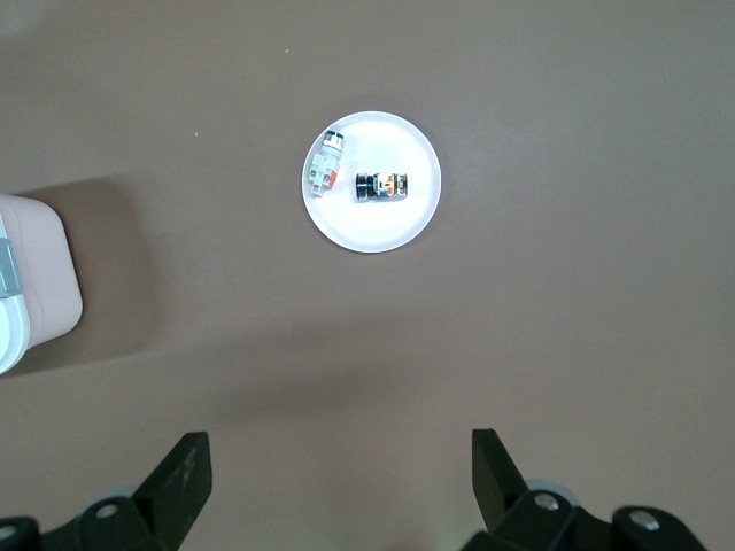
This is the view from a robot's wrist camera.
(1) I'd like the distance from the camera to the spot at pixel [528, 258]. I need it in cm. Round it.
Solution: About 60 centimetres.
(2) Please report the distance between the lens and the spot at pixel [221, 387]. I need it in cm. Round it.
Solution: About 64 centimetres.
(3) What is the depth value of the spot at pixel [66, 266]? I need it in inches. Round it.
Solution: About 24 inches.
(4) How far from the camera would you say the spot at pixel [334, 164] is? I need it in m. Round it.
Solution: About 0.57 metres.
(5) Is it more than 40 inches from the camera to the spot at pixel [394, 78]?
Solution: No.
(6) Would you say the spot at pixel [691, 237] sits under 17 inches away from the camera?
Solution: No.
